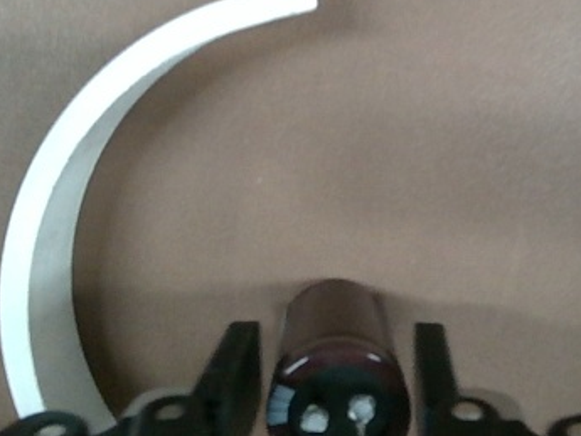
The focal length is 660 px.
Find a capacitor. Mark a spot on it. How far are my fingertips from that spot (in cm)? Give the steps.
Where the fingertips would meet: pixel (334, 383), depth ≈ 16.4 cm
Capacitor: pixel (339, 384), depth ≈ 12.7 cm
Ahead = object depth − fingertip depth = 12.7 − 16.4 = -3.7 cm
Right of the fingertips ≈ 0.3 cm
Down from the fingertips ≈ -1.4 cm
Distance = √(ahead² + right² + down²) = √((-3.7)² + 0.3² + (-1.4)²) = 4.0 cm
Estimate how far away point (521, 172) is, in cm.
17.3
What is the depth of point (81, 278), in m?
0.17
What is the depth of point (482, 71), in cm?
17.0
